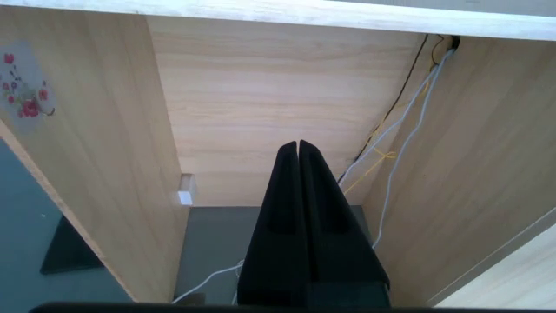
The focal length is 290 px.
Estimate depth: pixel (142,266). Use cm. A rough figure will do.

Around 67 centimeters.

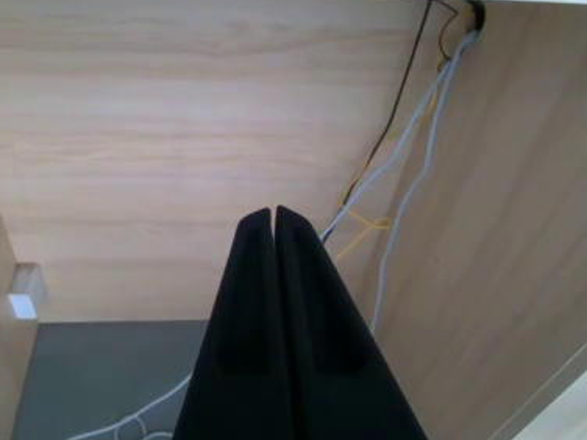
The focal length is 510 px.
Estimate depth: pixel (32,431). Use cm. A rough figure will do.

Around 94 centimeters.

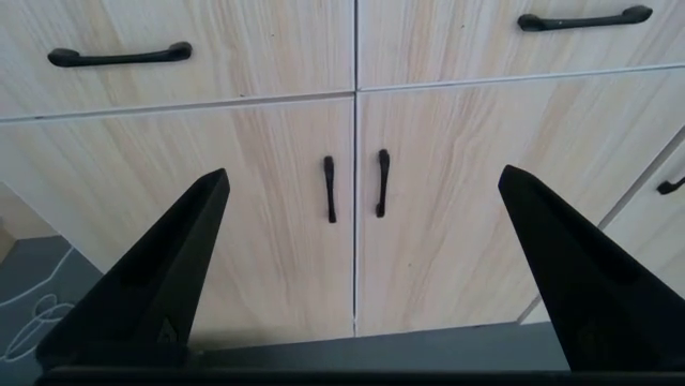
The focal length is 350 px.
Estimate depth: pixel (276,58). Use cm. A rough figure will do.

Around 36 centimeters.

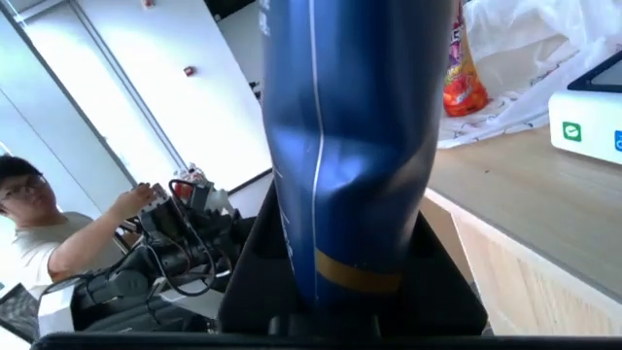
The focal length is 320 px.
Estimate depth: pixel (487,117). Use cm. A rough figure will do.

Around 43 centimeters.

